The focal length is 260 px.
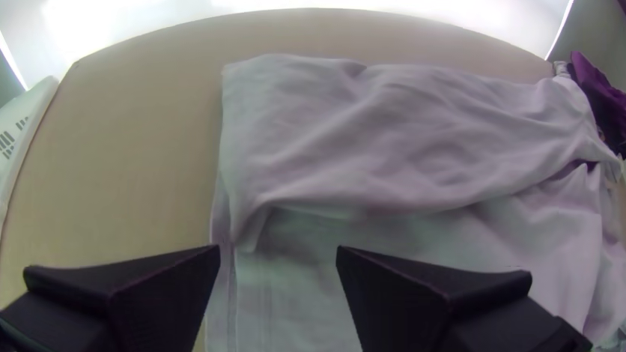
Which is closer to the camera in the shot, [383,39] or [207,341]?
[207,341]

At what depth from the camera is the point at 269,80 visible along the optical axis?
0.584ft

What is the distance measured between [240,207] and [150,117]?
0.445ft

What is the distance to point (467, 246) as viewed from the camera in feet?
0.501

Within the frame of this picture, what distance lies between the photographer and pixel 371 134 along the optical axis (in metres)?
0.160

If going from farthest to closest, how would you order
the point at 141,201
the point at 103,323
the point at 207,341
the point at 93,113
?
the point at 93,113 → the point at 141,201 → the point at 207,341 → the point at 103,323

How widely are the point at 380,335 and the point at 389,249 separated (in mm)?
87

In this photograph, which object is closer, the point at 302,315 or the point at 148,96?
the point at 302,315

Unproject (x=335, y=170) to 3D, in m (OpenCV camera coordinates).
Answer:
(0.012, -0.003, 0.140)

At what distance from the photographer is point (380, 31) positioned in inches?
11.69

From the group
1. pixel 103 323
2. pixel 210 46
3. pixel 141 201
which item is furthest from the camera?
pixel 210 46

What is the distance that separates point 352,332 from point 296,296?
0.038m

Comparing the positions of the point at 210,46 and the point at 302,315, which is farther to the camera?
the point at 210,46

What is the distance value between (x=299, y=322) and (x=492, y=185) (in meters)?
0.162

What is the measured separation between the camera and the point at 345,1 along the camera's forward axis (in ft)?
1.150

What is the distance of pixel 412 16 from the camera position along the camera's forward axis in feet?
1.178

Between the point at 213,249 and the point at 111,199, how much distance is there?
115 millimetres

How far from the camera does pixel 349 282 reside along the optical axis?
90mm

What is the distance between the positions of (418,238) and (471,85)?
189mm

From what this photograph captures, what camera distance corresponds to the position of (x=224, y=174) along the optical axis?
5.63 inches

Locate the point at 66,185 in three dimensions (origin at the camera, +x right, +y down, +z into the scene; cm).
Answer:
(-20.8, 0.5, 14.4)

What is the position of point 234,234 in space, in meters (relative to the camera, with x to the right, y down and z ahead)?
(-0.043, 0.032, 0.135)

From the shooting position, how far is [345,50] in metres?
0.258
